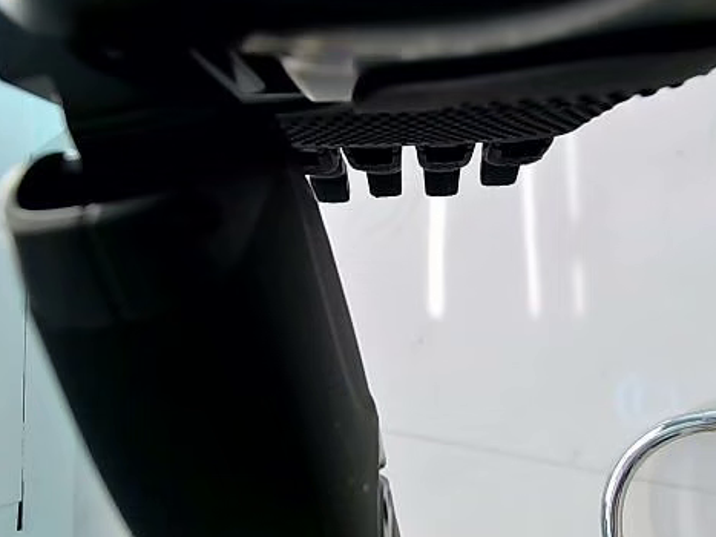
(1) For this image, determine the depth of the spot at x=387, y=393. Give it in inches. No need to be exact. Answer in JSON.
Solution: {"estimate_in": 27}
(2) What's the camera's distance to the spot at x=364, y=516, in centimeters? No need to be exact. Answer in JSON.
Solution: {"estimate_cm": 7}
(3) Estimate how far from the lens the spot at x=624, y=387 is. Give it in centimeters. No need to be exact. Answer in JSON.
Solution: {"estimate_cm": 46}
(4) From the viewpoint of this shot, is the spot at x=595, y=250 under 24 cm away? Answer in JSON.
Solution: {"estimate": false}
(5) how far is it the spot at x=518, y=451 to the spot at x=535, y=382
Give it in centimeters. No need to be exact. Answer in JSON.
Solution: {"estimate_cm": 9}
